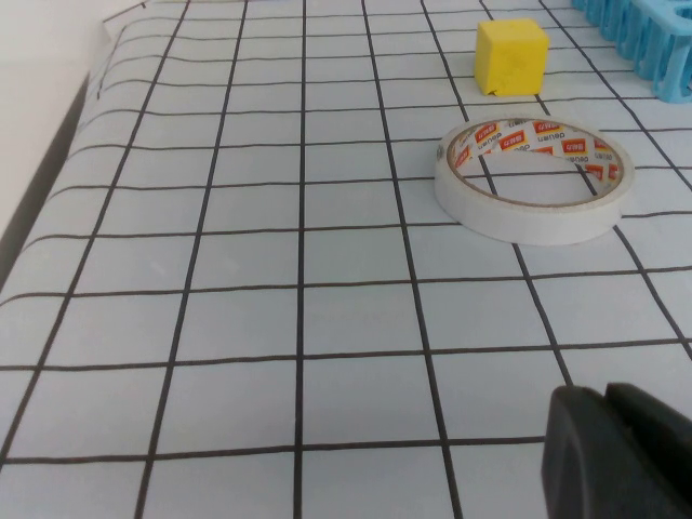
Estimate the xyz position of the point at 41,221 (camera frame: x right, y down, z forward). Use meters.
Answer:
(-0.155, -0.023, 0.336)

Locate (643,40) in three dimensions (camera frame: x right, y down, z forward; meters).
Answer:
(0.202, -0.154, 0.452)

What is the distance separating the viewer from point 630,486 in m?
0.080

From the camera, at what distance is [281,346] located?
263mm

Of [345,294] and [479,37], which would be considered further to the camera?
[479,37]

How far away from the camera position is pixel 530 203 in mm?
306

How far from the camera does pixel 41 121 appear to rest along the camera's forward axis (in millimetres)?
557

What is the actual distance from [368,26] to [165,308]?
350mm

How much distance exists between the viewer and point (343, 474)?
0.716 ft

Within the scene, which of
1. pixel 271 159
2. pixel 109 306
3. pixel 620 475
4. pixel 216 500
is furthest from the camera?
pixel 271 159

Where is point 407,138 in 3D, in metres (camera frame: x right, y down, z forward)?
(0.036, -0.076, 0.394)

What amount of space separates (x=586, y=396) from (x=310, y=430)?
140 millimetres

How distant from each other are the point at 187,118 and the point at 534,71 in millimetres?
223

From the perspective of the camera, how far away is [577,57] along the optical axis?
1.584 feet

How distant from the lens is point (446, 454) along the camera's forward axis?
224mm

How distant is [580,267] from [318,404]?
0.139m

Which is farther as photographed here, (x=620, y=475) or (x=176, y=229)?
(x=176, y=229)

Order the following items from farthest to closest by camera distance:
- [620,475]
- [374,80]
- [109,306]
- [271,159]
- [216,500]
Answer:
[374,80]
[271,159]
[109,306]
[216,500]
[620,475]

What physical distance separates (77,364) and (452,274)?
161 millimetres

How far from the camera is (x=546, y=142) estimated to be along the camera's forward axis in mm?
373

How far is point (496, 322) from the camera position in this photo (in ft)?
0.893

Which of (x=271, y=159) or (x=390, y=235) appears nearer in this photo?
(x=390, y=235)

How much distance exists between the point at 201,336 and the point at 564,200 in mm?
196
